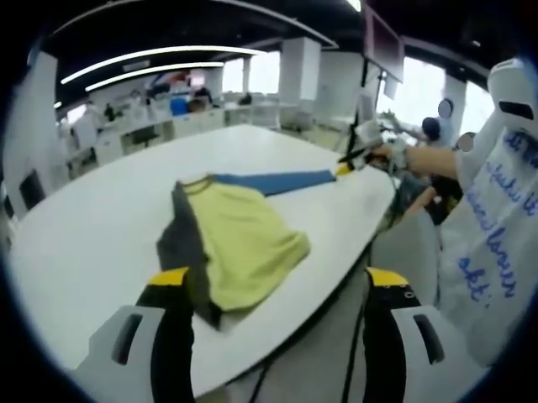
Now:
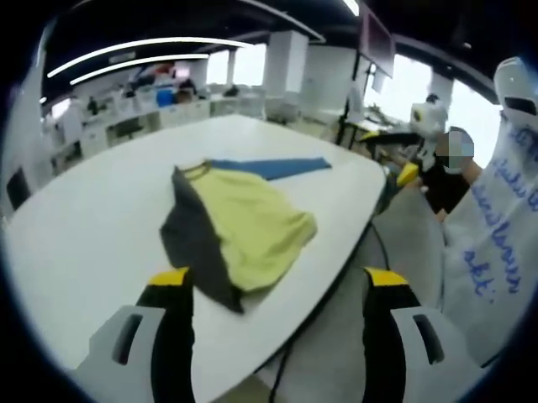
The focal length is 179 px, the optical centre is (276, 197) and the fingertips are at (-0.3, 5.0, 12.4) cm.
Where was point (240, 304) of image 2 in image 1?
[219, 321]
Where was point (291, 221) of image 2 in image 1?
[281, 242]
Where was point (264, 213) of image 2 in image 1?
[255, 232]
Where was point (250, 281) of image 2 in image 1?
[230, 301]
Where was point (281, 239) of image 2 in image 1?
[267, 261]
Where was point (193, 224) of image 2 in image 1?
[185, 240]
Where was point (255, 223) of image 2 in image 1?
[245, 242]
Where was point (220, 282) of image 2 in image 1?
[202, 299]
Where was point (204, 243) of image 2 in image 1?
[192, 260]
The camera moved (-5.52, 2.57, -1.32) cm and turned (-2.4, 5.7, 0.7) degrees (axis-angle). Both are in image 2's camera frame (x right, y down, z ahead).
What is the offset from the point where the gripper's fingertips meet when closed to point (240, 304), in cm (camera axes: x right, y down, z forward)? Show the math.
Match in image 1: (219, 321)
Lens distortion: too large to triangulate
Estimated depth: about 23.1 cm
Right of the camera: about -5.4 cm
Down from the camera: about 16.1 cm
From the fingertips = (right, down, depth) - fingertips = (-5.4, 16.1, 23.1) - (-0.3, 5.0, 12.4) = (-5.1, 11.1, 10.7) cm
Between the fingers? no
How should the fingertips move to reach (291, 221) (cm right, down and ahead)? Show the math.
Match in image 1: (281, 242)
Lens distortion: small
Corrected for the turn = (281, 242) rotated by (2.4, -5.7, -0.7) degrees = (264, 234)
Shift in x = 264 - 291 = -27 px
Pixels from centre = 264 - 276 = -12 px
Depth = (focal length * move right - pixels from centre * move ahead) / shift = (179 * (-5.52) - (-12) * (-1.32)) / (-27) = (-988.08 - 15.84) / (-27) = -1003.92 / (-27) = 37.2 cm
Right of the camera = (x - centre x) * depth / focal length = (291 - 276) * 37.2 / 179 = 3.1 cm
Down from the camera = (y - centre y) * depth / focal length = (221 - 197) * 37.2 / 179 = 5.0 cm
From the fingertips = (right, down, depth) - fingertips = (3.1, 5.0, 37.2) - (-0.3, 5.0, 12.4) = (3.4, 0.0, 24.8) cm
Between the fingers? no
